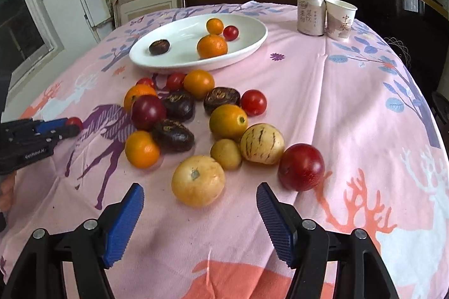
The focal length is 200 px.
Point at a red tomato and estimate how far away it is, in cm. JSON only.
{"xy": [253, 102], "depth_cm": 20.0}
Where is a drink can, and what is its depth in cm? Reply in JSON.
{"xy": [311, 5], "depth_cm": 27.6}
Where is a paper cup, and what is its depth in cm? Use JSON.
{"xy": [341, 12], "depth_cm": 24.6}
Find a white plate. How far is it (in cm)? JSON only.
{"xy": [183, 33], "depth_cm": 39.8}
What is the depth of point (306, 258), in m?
0.053
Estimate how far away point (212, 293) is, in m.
0.107
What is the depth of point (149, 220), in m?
0.156
